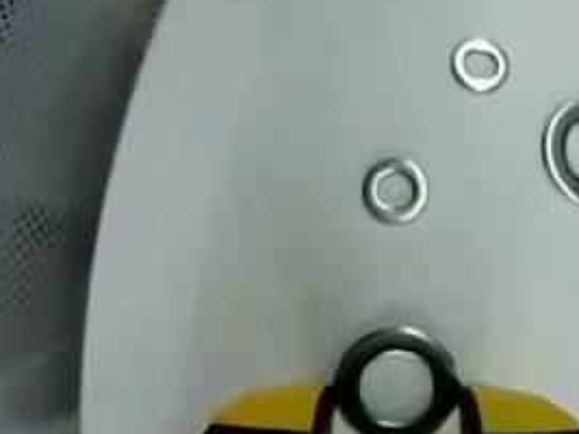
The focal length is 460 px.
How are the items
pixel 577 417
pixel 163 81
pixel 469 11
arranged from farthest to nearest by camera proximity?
1. pixel 163 81
2. pixel 469 11
3. pixel 577 417

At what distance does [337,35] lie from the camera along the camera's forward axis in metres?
0.148

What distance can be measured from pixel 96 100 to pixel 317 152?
0.344 ft

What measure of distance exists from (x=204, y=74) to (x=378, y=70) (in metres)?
0.061

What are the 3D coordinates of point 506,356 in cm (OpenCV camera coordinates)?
(6.1, 4.2, 11.9)

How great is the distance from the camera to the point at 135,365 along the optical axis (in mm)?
143

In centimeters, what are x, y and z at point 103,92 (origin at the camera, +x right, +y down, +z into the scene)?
(-8.3, -5.2, 18.3)

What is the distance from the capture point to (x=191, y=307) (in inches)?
5.59

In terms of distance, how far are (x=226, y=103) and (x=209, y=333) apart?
7.5 centimetres

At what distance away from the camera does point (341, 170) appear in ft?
0.456

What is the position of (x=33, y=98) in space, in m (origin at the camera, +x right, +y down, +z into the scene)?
(-0.104, -0.044, 0.159)

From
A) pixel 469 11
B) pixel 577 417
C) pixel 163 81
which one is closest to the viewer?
pixel 577 417

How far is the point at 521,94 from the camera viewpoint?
131 mm

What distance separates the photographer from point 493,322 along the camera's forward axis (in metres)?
0.121

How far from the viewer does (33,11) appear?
5.86 inches

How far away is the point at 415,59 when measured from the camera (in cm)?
14.0

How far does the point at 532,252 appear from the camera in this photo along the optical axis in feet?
0.400

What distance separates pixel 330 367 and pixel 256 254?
0.040m

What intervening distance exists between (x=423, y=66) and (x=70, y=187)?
152 mm

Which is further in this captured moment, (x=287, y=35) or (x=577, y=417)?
(x=287, y=35)

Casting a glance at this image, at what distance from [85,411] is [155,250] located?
0.066 m

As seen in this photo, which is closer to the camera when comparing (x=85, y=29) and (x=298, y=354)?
(x=298, y=354)

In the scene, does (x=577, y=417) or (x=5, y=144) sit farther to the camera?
(x=5, y=144)
